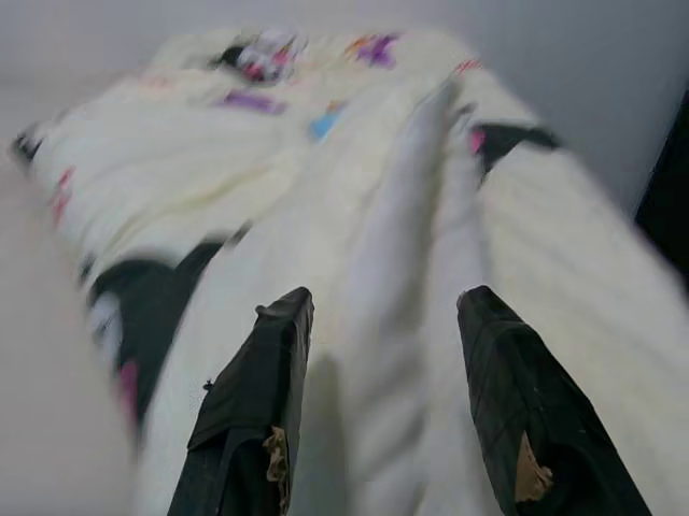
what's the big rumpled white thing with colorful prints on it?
it looks like a blanket or some other bedding.

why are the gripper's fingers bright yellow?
they aren't yellow, the gripper's fingers are black.

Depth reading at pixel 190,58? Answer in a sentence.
The depth is 810 mm.

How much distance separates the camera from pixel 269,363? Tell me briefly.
77 mm or so.

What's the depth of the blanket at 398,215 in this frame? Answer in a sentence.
The camera is 190 mm from the blanket at 398,215.

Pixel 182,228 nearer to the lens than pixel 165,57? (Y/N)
Y

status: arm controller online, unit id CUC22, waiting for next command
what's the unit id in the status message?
the unit id is CUC22.

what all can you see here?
there's a patterned piece of bedding, two gripper fingers, a plain wall and something dark at the right edge.

